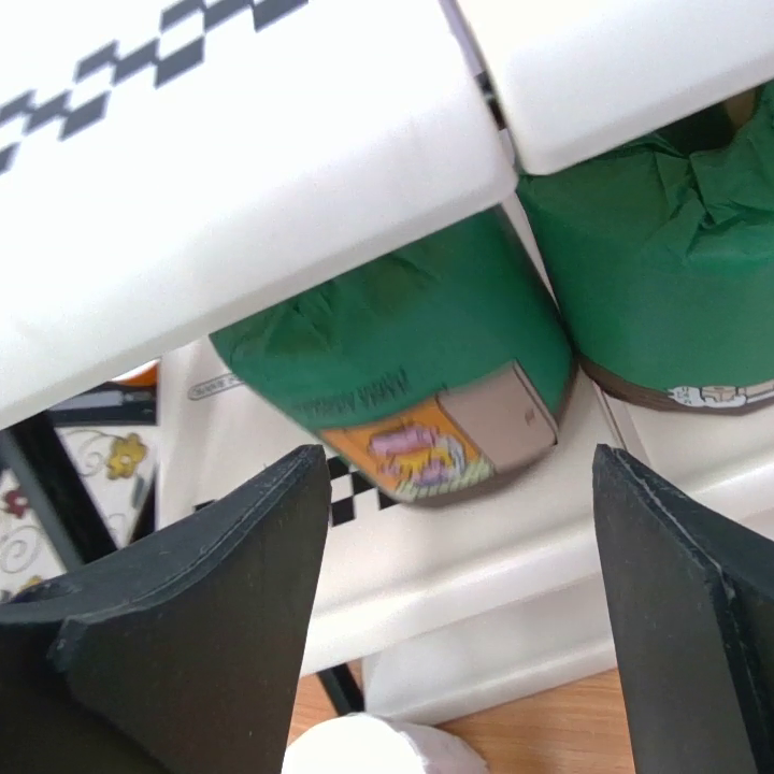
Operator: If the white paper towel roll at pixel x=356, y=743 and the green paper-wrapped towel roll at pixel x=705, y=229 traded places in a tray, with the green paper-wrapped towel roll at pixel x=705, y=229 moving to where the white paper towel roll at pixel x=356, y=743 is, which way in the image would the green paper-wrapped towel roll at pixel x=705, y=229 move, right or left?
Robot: left
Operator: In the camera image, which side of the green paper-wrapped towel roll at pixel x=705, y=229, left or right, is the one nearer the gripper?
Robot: left
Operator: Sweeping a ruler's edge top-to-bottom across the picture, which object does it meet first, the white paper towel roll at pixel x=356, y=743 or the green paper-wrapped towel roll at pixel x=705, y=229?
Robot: the green paper-wrapped towel roll
